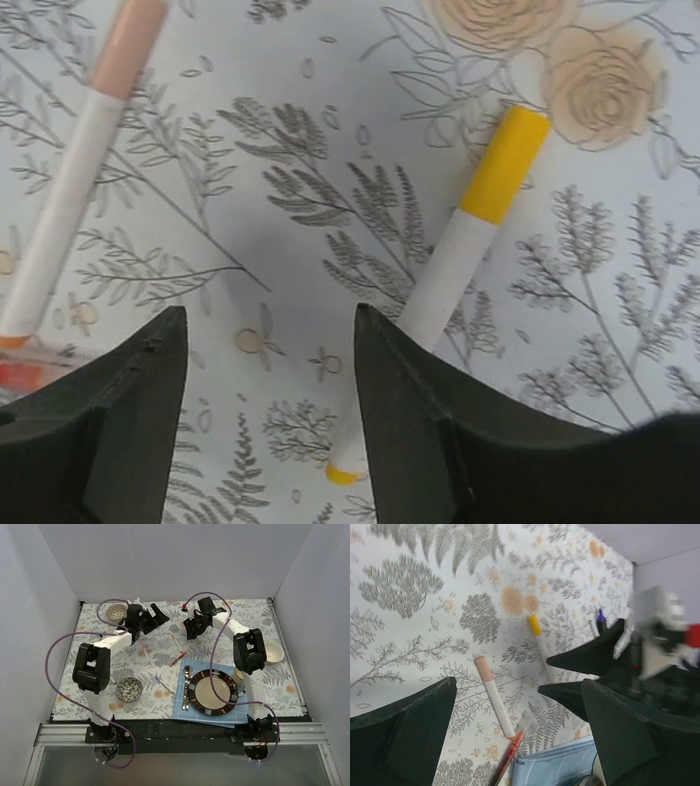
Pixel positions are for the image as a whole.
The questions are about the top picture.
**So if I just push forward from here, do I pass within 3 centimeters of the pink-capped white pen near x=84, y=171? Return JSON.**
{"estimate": false}

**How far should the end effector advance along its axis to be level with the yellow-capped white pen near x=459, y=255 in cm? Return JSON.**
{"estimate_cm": 1.9}

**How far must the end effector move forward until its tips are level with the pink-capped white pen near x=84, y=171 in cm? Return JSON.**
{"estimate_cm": 5.0}

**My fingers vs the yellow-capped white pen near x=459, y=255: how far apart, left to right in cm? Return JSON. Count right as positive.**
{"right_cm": 5.4}

